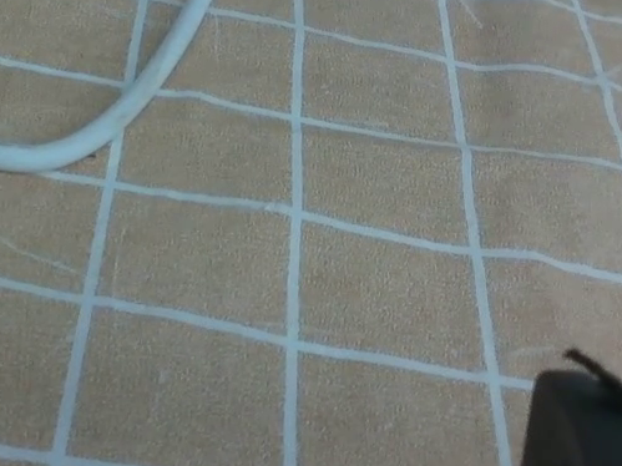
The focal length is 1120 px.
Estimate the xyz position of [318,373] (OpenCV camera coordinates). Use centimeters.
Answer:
(0.1, 3.0, 24.7)

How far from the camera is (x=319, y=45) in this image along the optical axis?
1.072 feet

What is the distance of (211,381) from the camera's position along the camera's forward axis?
9.28 inches

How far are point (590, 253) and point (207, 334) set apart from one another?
0.370 feet

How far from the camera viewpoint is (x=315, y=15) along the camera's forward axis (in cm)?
33.7

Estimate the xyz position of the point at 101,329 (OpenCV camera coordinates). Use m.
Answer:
(-0.044, 0.020, 0.235)

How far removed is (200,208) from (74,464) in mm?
76

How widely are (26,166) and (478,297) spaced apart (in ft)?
0.368

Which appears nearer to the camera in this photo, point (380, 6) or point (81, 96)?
point (81, 96)

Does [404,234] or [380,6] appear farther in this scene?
[380,6]

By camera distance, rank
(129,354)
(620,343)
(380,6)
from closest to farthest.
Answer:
(129,354) < (620,343) < (380,6)

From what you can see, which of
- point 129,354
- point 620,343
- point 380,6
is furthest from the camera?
point 380,6

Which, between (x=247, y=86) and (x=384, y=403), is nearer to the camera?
(x=384, y=403)

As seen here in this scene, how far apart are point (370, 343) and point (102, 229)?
0.066 metres

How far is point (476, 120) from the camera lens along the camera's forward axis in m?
0.327

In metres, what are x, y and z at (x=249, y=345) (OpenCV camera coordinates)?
(-0.013, 0.024, 0.246)

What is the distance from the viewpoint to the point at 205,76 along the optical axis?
0.986 ft

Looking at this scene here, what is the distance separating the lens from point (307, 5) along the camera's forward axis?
0.338 metres

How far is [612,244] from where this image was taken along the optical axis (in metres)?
0.310

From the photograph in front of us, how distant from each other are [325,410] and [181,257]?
0.047 meters

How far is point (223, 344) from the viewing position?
0.798ft

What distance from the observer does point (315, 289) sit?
26.3cm

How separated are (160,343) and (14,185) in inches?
2.04
